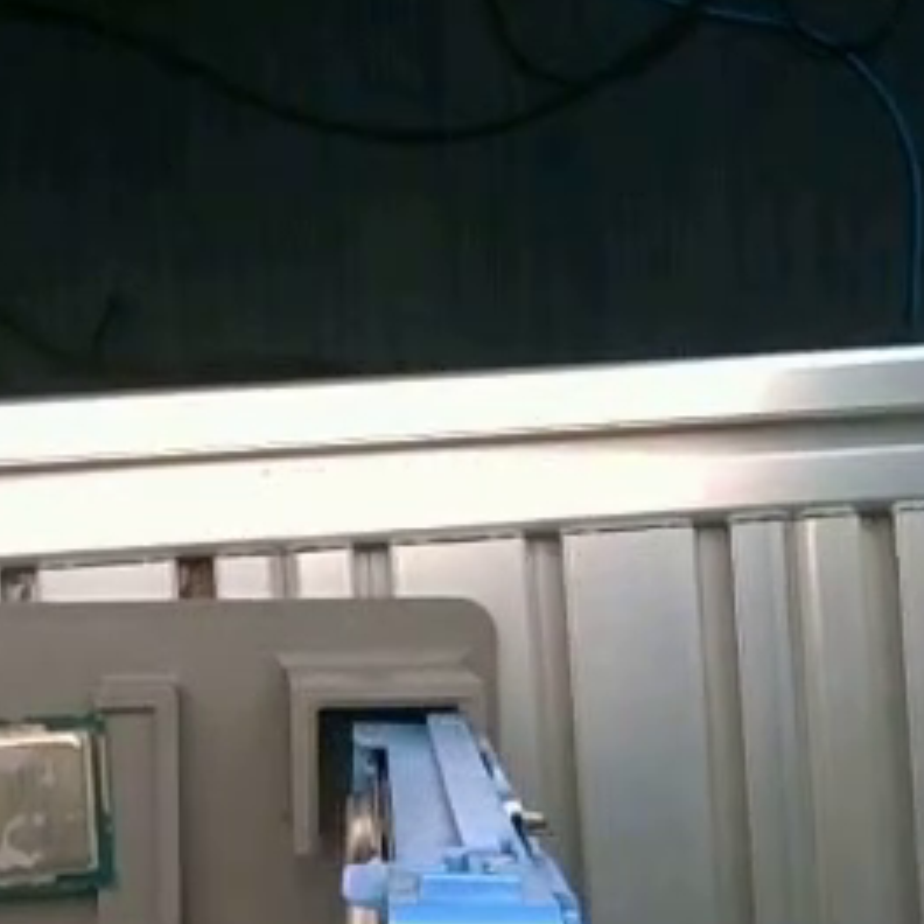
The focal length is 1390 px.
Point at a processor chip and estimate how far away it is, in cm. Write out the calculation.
Pixel: (22, 813)
Endpoints: (14, 723), (27, 894)
Apparent size = √((27 − 14)² + (894 − 723)²) = 171 px
Physical size ≈ 3.6 cm
Depth = focal length × physical size / apparent size = 1390 × 3.6 / 171 = 29.3 cm
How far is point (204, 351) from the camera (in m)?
1.14
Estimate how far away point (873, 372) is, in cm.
32.5
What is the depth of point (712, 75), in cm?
117.9
